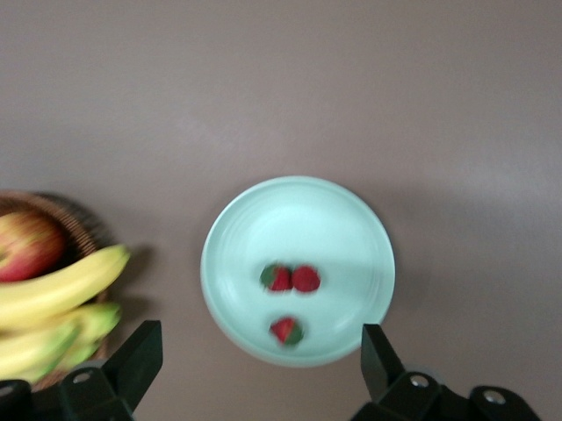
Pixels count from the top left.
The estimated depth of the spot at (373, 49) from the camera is 0.335 meters.
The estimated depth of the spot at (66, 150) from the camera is 0.380 meters.
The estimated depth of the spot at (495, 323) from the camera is 0.358 meters.
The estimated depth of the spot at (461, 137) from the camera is 0.337 meters.
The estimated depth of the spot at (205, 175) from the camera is 0.369 meters.
